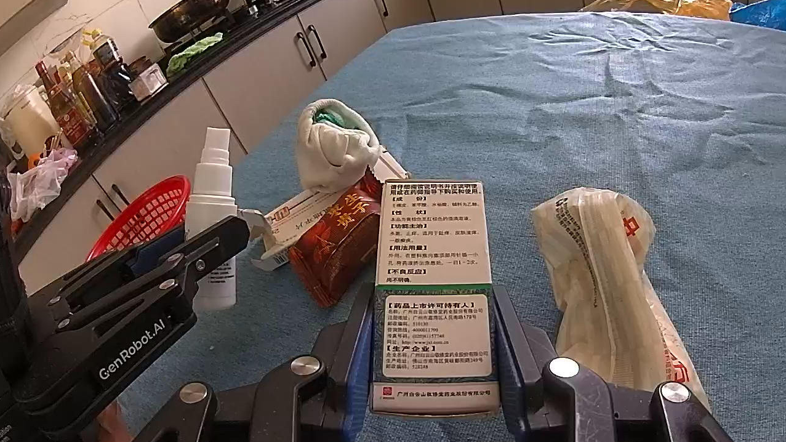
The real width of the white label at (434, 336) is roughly 1 inch.
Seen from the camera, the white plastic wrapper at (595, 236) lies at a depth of 5 inches.
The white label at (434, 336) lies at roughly 4 inches from the camera.
